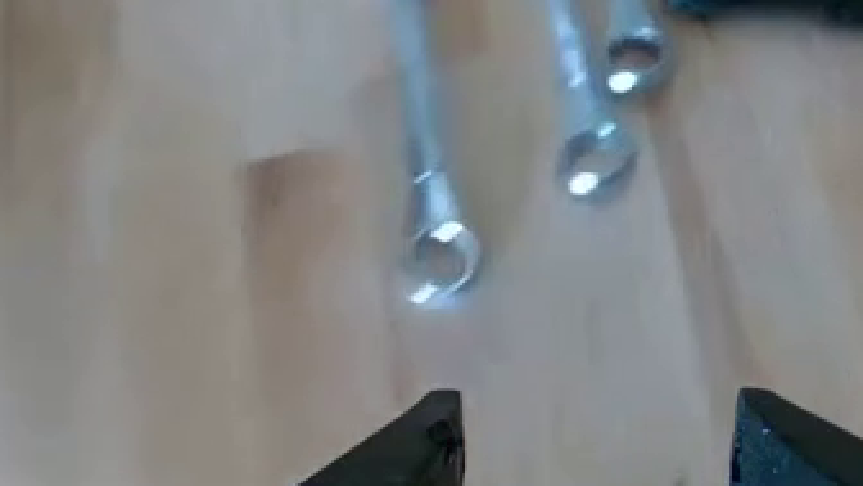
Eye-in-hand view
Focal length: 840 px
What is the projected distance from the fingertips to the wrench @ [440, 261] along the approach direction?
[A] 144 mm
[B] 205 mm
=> [A]
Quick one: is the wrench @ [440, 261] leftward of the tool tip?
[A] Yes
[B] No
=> [A]
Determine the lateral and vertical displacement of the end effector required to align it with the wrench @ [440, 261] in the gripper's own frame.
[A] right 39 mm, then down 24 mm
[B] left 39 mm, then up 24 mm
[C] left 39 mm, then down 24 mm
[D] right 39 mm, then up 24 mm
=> [C]
